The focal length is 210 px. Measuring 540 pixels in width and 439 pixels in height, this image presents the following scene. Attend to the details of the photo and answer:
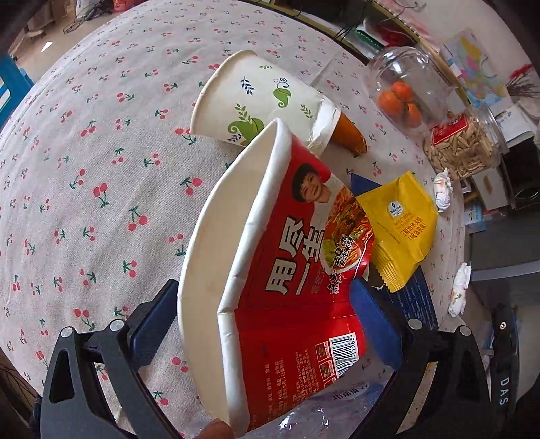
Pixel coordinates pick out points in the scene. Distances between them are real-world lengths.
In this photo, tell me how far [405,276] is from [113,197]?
203mm

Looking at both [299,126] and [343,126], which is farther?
[343,126]

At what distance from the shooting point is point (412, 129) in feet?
0.760

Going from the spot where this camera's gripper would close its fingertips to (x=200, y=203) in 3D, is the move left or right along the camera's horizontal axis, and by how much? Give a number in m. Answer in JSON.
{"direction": "left", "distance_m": 0.042}

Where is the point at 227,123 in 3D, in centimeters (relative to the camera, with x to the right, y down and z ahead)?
(-2.2, -5.7, 10.7)

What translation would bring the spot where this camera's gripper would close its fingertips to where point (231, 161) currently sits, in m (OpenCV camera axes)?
(-0.024, -0.078, 0.010)

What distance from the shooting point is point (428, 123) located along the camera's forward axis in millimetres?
210

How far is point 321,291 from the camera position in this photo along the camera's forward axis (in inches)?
3.97

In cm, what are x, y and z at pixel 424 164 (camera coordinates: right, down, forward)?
(23.6, -8.8, 23.4)

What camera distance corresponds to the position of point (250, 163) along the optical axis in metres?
0.081

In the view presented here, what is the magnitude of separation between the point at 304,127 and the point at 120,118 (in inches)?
5.64

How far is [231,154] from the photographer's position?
142 mm

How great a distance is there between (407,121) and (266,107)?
0.247 metres

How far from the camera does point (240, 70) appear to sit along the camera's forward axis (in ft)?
0.329

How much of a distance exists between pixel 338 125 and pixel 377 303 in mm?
148

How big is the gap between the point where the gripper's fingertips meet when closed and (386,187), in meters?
0.129

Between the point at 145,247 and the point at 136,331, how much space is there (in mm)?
64

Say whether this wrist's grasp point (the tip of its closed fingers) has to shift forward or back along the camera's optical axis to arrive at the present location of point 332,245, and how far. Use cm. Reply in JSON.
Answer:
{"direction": "back", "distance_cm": 2.7}

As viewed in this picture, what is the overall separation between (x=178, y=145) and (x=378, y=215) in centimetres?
15.7

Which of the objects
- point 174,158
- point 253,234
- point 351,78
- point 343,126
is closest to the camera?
point 253,234

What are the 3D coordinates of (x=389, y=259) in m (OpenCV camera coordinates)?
(0.082, 0.024, 0.120)

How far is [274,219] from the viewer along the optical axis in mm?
77

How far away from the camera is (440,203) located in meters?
0.215

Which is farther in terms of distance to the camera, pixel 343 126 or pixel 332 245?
pixel 343 126

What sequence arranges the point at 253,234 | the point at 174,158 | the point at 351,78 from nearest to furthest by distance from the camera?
the point at 253,234, the point at 174,158, the point at 351,78

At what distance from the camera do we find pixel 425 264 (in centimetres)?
19.6

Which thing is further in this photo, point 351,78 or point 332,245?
point 351,78
